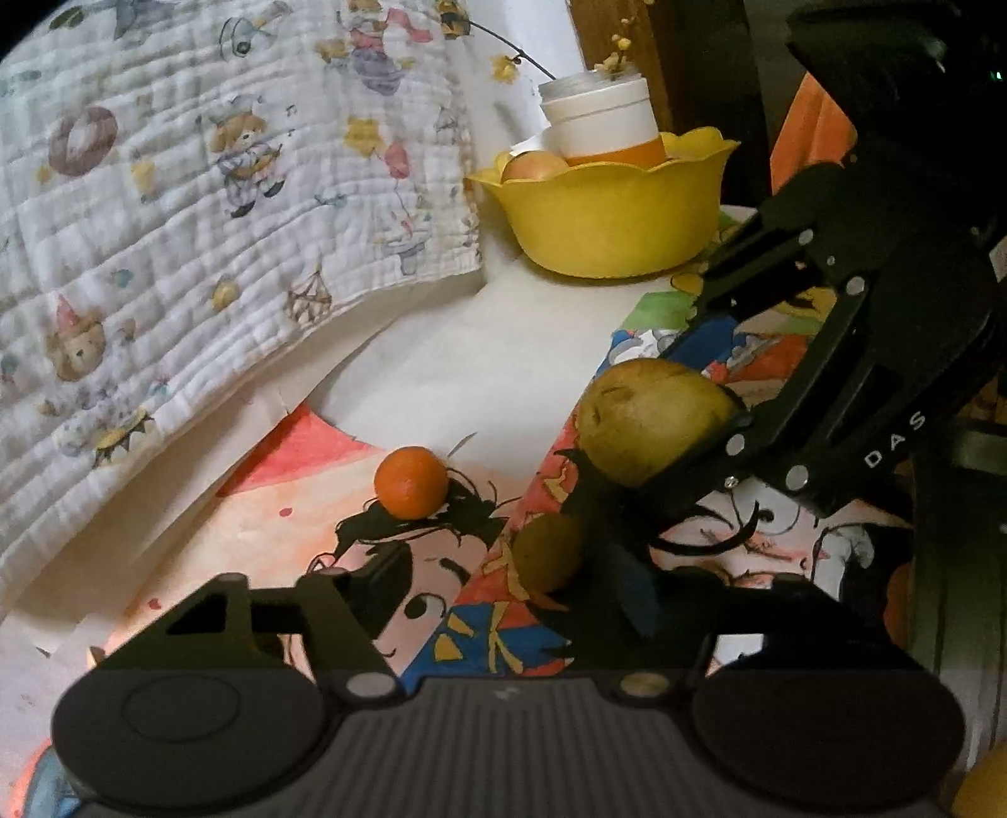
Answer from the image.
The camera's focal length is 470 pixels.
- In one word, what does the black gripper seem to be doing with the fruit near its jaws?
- Grasping
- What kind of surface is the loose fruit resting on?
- A colorful cartoon-printed covering
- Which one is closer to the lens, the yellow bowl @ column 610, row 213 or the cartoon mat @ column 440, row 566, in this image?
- The nearer one is the cartoon mat.
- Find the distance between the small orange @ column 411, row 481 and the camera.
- It's roughly 19.9 centimetres from the lens.
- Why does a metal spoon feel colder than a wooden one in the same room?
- Metal conducts heat away from your hand faster than wood does.
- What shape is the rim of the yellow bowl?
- The rim is wavy and scalloped, like flower petals.
